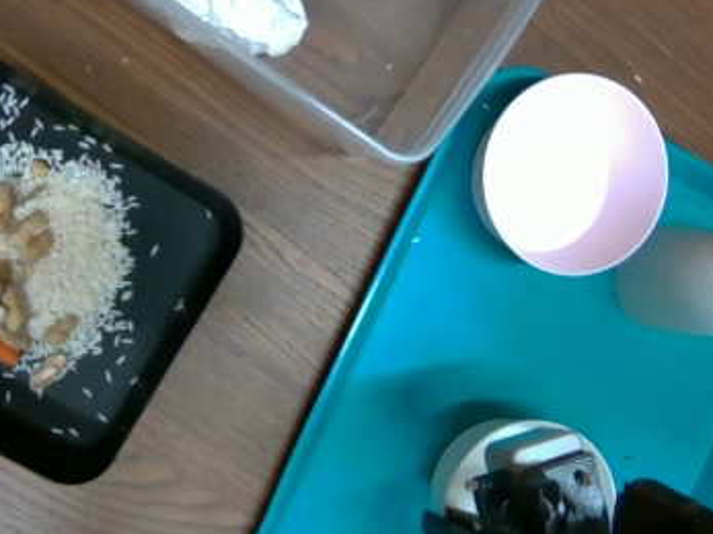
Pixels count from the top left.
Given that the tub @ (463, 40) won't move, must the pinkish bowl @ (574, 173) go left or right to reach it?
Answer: left
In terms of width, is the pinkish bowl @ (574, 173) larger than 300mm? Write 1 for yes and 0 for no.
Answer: 0
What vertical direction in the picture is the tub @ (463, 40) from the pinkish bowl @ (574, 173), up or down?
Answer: up
